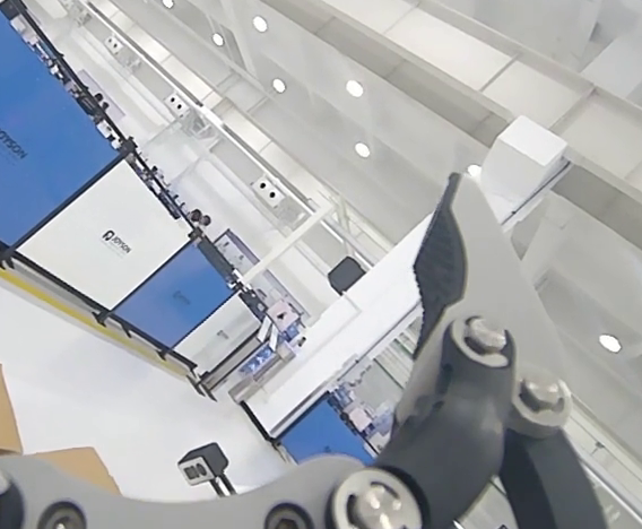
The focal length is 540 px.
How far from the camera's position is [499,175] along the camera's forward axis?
26.412 ft

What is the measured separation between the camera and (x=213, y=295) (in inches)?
216.39

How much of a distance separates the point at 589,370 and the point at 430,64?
6.659 m

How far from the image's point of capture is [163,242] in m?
4.248

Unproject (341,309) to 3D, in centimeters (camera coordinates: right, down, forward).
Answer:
(26.9, 59.9, 816.3)

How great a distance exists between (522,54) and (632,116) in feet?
5.361

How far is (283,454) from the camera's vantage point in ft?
26.815

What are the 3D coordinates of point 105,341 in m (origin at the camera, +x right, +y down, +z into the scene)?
(-1.660, 0.645, 4.202)

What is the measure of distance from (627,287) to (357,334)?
453.7 cm

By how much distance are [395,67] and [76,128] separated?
7.632 meters

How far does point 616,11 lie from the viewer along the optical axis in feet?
26.771

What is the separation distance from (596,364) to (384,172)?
16.829 feet

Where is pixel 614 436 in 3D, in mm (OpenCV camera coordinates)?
(5087, 2978, 11661)

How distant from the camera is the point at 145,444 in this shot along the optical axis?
362.5cm

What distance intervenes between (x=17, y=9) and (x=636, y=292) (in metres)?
9.855

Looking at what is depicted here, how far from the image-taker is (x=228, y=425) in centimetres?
645.0

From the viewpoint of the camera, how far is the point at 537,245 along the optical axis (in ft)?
32.818

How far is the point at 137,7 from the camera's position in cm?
1175.4
